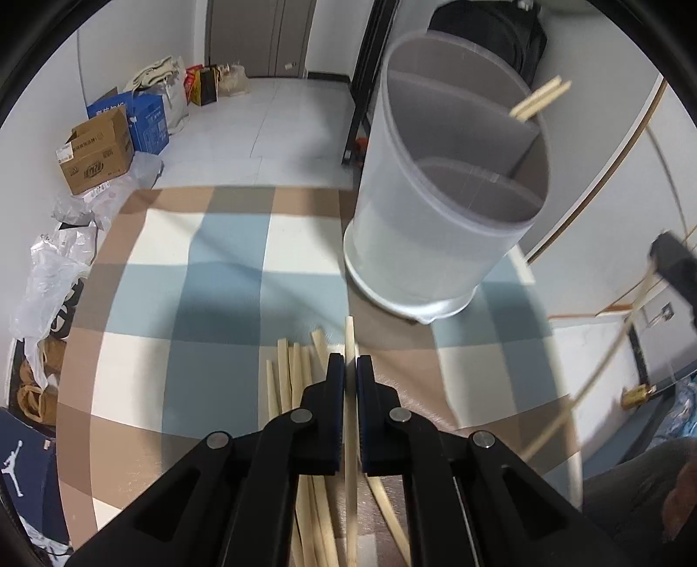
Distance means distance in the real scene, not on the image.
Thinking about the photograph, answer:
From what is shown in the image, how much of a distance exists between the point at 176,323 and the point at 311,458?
14.9cm

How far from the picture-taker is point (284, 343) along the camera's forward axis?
170 millimetres

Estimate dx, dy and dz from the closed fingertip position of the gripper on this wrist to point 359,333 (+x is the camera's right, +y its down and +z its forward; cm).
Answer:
(0.9, -1.0, 5.6)

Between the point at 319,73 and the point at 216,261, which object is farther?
the point at 319,73

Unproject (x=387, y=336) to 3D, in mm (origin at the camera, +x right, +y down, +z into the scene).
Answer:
(29, 27, 190)

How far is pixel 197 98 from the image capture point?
44.61 inches

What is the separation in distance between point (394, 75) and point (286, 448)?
165mm

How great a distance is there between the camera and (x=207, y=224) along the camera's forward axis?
21.0 centimetres

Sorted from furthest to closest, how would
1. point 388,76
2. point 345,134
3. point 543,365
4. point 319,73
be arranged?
point 319,73
point 345,134
point 543,365
point 388,76

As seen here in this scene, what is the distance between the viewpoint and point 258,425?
143mm

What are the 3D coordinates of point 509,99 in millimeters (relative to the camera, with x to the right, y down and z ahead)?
(109, -133, 119)

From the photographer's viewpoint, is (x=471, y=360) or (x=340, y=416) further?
(x=471, y=360)

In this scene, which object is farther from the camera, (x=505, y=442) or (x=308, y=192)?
(x=308, y=192)

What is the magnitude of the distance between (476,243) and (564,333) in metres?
1.109

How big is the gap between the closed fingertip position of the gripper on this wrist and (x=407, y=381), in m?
0.065

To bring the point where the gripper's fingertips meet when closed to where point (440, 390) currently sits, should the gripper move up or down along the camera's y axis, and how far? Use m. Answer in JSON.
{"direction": "down", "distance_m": 0.031}

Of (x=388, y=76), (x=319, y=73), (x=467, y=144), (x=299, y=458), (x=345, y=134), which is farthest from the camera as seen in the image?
(x=319, y=73)

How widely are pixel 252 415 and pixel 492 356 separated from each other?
187 mm

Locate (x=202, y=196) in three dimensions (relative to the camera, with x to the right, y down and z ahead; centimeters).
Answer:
(-14.4, -10.0, 22.6)

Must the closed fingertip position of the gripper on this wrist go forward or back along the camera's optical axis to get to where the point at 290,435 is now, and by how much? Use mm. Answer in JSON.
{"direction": "back", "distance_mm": 61}

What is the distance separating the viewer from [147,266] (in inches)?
6.95

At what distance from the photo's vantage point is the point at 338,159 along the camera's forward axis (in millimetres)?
1029

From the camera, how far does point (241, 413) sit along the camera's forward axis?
0.144 meters

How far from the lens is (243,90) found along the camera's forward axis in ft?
4.303

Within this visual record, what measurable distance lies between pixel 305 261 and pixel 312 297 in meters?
0.033

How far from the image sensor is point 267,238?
21.4 cm

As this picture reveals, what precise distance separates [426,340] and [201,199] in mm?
242
